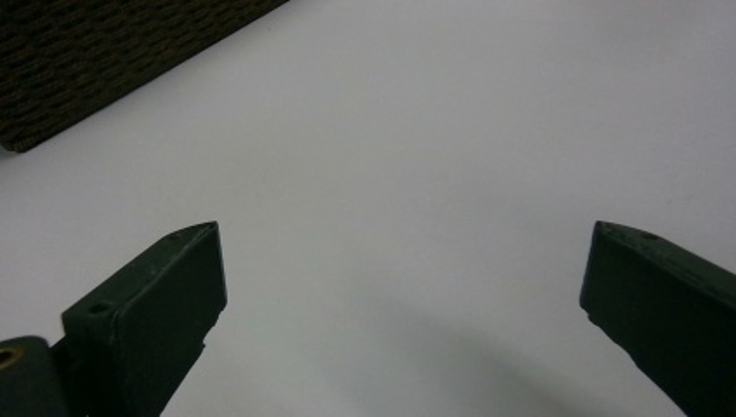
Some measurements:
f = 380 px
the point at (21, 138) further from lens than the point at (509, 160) Yes.
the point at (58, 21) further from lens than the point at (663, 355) Yes.
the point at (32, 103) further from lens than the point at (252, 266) Yes.
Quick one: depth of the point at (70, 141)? Around 32.5 centimetres.
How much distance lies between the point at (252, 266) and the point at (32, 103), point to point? Around 29.3 centimetres.
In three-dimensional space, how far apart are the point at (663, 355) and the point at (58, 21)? Around 43.7 centimetres.
